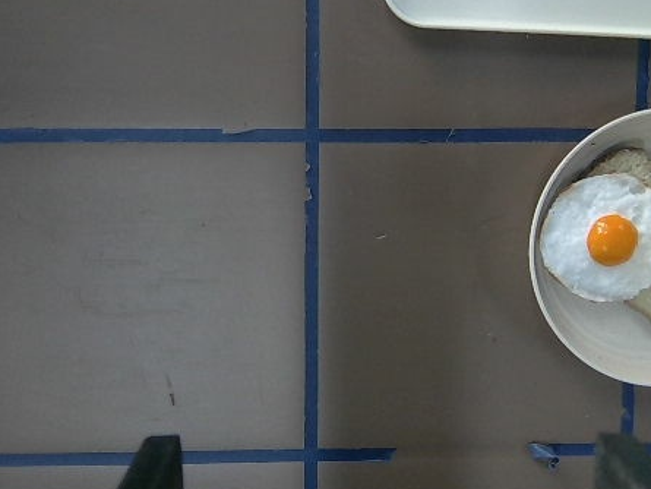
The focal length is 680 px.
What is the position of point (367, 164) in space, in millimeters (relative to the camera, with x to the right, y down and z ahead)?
(31, -58, 488)

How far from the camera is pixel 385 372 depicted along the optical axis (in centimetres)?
51.0

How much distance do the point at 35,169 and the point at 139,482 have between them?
0.41 meters

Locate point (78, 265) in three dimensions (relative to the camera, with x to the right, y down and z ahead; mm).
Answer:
(-178, 15, 492)

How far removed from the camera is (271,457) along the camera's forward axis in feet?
1.69

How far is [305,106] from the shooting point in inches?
18.92

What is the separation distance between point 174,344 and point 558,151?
0.31m

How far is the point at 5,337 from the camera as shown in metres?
0.50

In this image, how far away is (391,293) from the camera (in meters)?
0.50

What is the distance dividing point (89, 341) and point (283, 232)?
16.2 cm

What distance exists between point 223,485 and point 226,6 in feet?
1.15

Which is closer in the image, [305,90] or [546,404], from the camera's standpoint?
[305,90]

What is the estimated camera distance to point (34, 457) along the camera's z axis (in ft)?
1.68

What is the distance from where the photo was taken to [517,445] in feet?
1.71

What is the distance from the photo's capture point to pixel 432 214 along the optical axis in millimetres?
494

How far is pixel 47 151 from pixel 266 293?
0.19 meters

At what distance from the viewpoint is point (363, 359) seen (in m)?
0.51

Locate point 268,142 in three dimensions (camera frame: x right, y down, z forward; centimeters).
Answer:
(-4.1, -7.3, 48.4)

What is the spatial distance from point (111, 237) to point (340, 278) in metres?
0.17

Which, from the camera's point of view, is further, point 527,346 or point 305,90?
point 527,346
